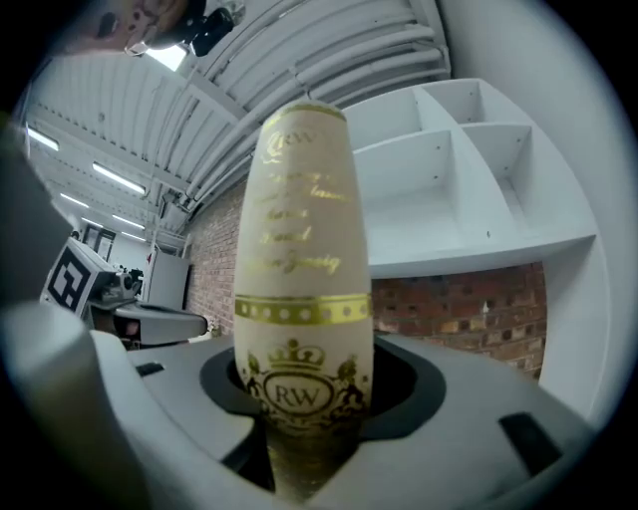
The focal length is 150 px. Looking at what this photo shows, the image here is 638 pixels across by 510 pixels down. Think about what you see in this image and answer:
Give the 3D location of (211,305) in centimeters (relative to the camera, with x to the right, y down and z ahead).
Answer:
(-103.9, 50.2, 122.5)

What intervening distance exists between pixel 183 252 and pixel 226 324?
211.7 cm

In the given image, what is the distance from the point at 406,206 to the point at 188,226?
425.1 centimetres

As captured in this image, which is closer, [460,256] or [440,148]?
[460,256]

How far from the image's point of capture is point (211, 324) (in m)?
0.984

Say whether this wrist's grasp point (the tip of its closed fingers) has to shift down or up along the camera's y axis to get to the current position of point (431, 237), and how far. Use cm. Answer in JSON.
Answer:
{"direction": "up", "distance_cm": 10.5}

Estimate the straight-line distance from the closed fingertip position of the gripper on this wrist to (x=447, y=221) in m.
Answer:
0.547

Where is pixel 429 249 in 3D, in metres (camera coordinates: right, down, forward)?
(0.353, -0.012, 0.424)

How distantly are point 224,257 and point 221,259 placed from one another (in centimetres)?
6.5

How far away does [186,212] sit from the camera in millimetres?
2476

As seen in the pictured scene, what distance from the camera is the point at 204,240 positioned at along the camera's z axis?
5.897ft

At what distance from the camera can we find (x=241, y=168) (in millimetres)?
1602

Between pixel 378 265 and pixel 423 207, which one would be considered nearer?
pixel 378 265

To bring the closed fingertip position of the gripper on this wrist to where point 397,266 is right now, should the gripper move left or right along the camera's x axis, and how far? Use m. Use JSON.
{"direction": "right", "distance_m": 0.168}

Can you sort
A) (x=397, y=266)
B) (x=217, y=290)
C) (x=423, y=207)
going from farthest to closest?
(x=217, y=290) → (x=423, y=207) → (x=397, y=266)

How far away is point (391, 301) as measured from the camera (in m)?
0.509

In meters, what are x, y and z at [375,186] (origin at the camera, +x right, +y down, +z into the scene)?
(0.200, -0.240, 0.499)

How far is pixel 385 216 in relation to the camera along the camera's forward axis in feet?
1.748

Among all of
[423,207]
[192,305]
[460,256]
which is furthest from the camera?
[192,305]

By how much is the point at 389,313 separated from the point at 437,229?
1.106 feet

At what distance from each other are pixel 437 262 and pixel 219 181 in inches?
90.35

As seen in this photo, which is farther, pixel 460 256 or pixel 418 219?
pixel 418 219

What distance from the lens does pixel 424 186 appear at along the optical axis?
0.457m

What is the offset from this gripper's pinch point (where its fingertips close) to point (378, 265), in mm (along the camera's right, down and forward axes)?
(121, -29, 176)

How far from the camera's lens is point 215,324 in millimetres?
1014

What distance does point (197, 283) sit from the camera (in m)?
1.583
